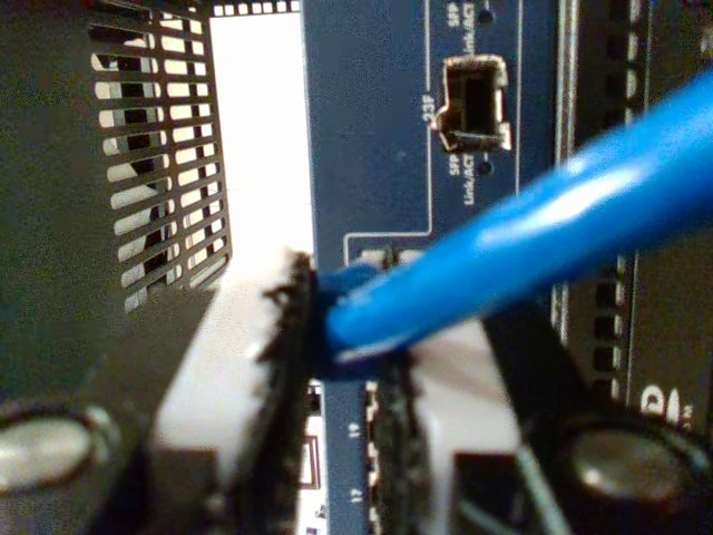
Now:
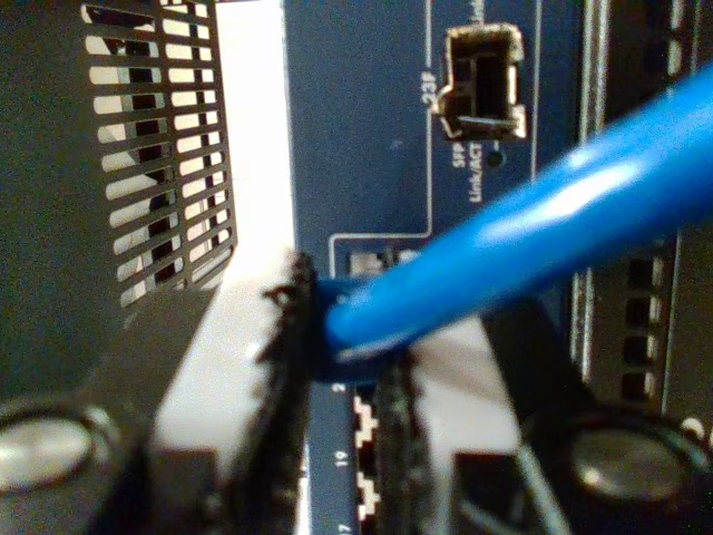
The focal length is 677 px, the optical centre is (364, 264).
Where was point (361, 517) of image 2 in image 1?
[370, 481]
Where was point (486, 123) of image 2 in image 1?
[477, 137]
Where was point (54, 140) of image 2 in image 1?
[63, 153]
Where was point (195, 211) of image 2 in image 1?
[192, 220]
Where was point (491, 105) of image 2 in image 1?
[480, 121]
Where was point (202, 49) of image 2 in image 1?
[196, 64]
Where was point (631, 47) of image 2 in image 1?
[596, 75]
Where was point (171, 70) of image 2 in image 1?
[169, 85]
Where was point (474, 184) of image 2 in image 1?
[467, 189]
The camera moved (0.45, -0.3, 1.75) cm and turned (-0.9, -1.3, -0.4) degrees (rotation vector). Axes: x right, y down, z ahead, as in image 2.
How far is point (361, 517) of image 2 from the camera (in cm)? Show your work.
Match in image 1: (370, 481)
Lens distortion: small
Corrected for the turn = (370, 481) rotated by (0.9, 1.3, 0.4) degrees = (384, 470)
Shift in y = 470 - 517 = -47 px
Pixels from centre = 470 - 264 = 206 px
Depth = (focal length * move down - pixels from centre * move ahead) / shift = (677 * (-0.3) - 206 * 1.75) / (-47) = (-203.1 - 360.5) / (-47) = -563.6 / (-47) = 12.0 cm
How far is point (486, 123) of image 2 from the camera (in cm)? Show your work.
Match in image 1: (477, 137)
Lens distortion: small
Corrected for the turn = (477, 137) rotated by (0.9, 1.3, 0.4) degrees = (494, 126)
Shift in x = 494 - 486 = 8 px, too small to triangulate
Depth: about 9.9 cm
